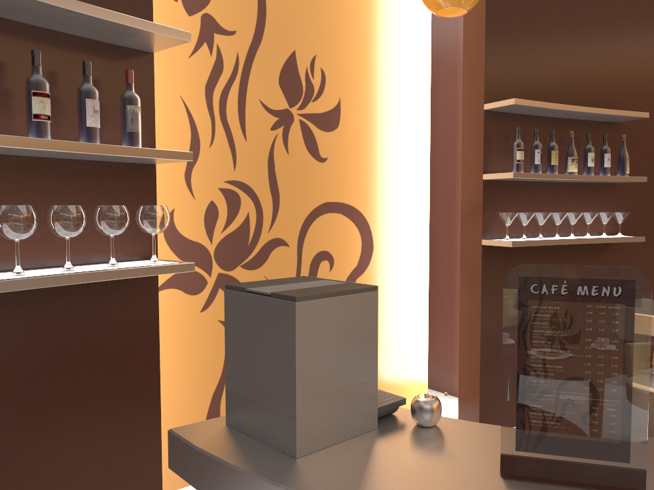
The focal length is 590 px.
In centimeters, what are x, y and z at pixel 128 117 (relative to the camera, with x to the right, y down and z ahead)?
(-72, -46, 214)

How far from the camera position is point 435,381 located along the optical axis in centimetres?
517

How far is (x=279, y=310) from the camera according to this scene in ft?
4.07

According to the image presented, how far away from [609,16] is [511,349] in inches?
156

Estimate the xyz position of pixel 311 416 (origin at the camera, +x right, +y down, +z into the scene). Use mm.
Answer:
(-34, 362, 1244)

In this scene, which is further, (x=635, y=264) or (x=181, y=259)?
(x=635, y=264)

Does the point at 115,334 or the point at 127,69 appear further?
the point at 115,334

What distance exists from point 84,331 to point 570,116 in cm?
340

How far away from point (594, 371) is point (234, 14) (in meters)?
3.04

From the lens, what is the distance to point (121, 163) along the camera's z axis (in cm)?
229

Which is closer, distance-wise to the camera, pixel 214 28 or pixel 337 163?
pixel 214 28

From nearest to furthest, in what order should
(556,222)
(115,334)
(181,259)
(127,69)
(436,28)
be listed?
(127,69) < (115,334) < (181,259) < (556,222) < (436,28)

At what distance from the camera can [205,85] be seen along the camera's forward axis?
3.36 metres

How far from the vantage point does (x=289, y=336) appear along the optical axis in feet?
4.00

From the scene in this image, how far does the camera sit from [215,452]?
126 centimetres

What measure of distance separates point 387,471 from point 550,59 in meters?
3.62

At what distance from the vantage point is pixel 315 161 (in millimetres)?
3880

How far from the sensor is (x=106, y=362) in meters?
2.27

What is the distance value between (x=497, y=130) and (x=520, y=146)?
0.67 feet

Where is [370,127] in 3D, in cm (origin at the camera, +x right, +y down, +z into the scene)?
(31, -84, 417)

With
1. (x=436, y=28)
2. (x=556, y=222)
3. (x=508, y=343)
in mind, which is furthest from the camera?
(x=436, y=28)

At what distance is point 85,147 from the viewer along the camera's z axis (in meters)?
1.91

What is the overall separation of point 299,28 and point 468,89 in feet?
3.83
